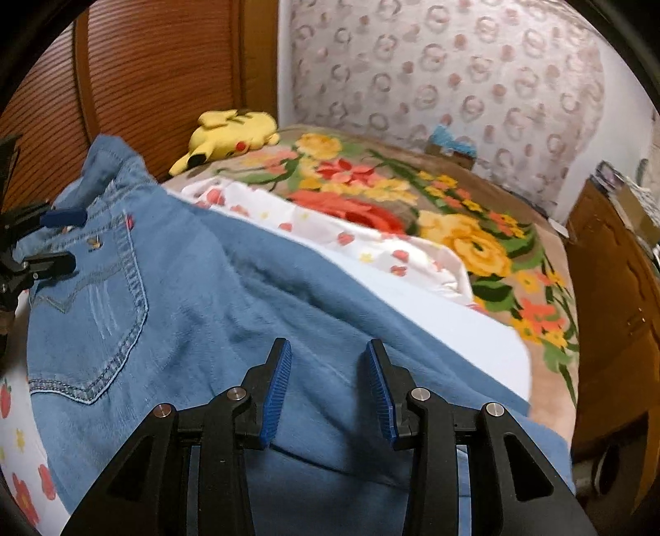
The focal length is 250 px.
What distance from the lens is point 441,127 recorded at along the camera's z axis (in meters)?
1.423

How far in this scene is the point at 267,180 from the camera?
2.481 ft

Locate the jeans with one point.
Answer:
(198, 297)

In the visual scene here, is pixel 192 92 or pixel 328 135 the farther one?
pixel 328 135

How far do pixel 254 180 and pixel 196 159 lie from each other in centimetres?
22.0

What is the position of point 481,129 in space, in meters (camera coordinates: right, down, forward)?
(1.036, -1.026, 1.278)

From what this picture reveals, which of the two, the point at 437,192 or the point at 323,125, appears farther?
the point at 323,125

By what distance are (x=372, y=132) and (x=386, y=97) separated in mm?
309

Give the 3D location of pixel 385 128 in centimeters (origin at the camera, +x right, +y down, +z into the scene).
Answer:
(43.6, -114.0, 162.9)

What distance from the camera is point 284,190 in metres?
0.738

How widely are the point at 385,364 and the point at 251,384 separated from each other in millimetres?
50

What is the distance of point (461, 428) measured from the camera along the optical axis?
0.210 ft

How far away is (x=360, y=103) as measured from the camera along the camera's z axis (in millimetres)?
1581

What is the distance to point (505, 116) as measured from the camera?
1.119m

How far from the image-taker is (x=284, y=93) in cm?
172.0

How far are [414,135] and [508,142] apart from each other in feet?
2.235

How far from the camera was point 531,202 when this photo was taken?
1337 millimetres

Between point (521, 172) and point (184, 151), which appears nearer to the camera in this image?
point (184, 151)
